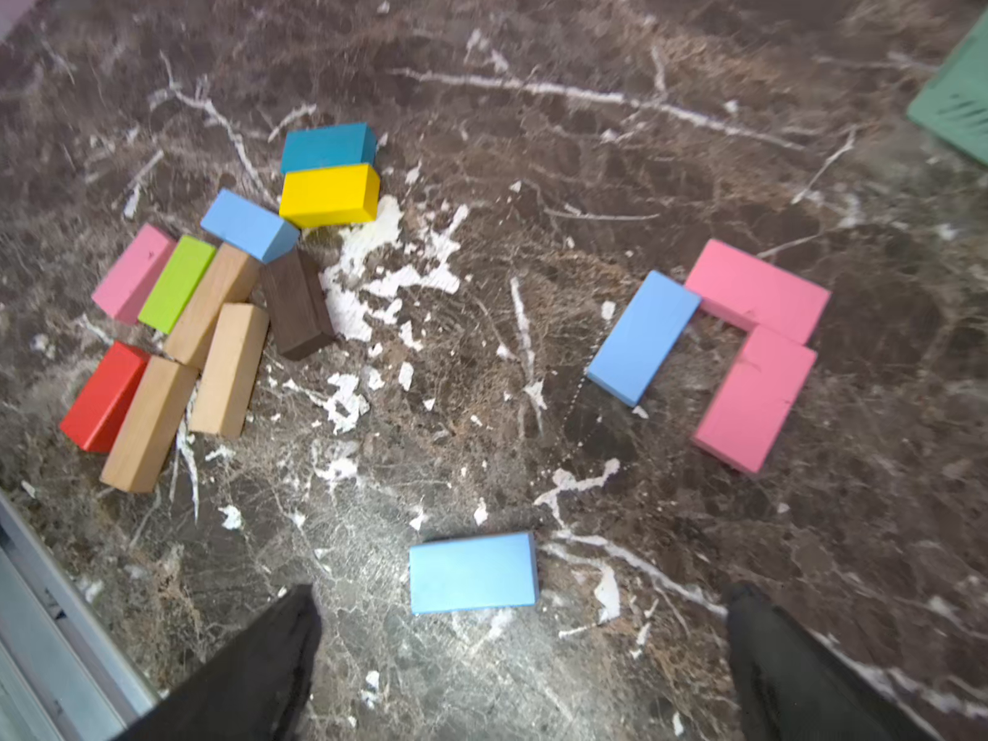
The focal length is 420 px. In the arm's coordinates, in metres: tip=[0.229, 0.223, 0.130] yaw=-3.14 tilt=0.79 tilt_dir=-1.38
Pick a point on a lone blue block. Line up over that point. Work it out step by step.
Lone blue block: at (473, 572)
Spot straight below the gripper: (564, 559)
Error right in the image ≈ -0.042 m
Error up in the image ≈ -0.006 m
Image right, in the arm's axes = (cos(yaw), sin(yaw)) = (cos(-3.14), sin(-3.14)) = (-1.000, -0.002)
Image up, in the arm's axes = (-sin(yaw), cos(yaw)) = (0.002, -1.000)
Move = error right × image right + error up × image up = -0.042 × (-1.000, -0.002) + (-0.006) × (0.002, -1.000) = (0.042, 0.006) m
Target = tip + move = (0.229, 0.223) + (0.042, 0.006) = (0.271, 0.229) m
Length of the move = √(0.042² + 0.006²) = 0.042 m
Lined up before moving (within 0.02 m)? 0.042 ≥ 0.02, so no
